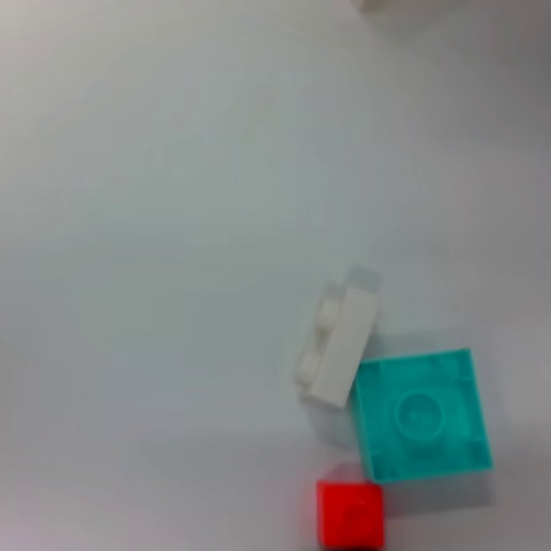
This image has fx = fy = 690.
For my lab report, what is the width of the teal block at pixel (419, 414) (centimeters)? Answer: Just about 3 centimeters.
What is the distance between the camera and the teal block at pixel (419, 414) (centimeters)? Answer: Its depth is about 18 centimeters.
